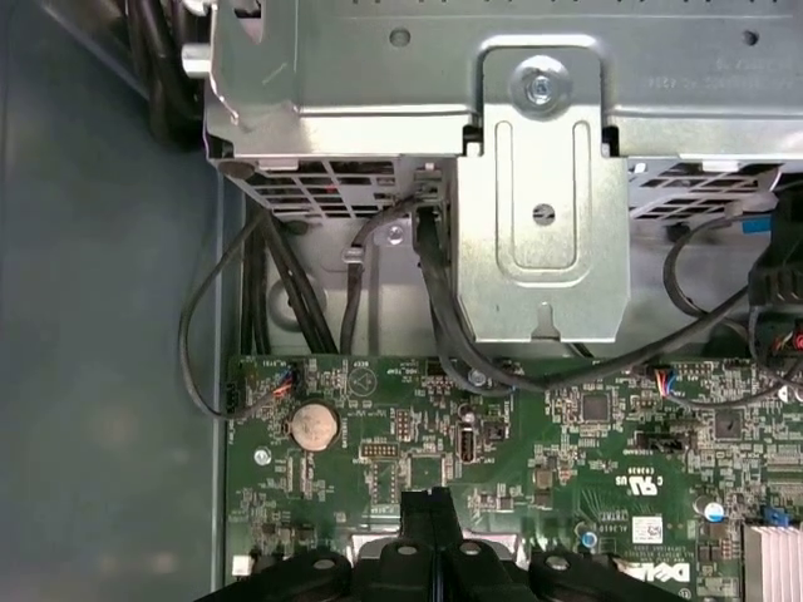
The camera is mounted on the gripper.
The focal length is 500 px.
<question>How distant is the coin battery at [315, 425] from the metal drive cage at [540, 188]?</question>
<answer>5.3 inches</answer>
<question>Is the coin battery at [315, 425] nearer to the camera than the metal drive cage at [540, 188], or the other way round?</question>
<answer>the metal drive cage</answer>
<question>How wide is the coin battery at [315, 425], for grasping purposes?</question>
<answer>0.8 inches</answer>
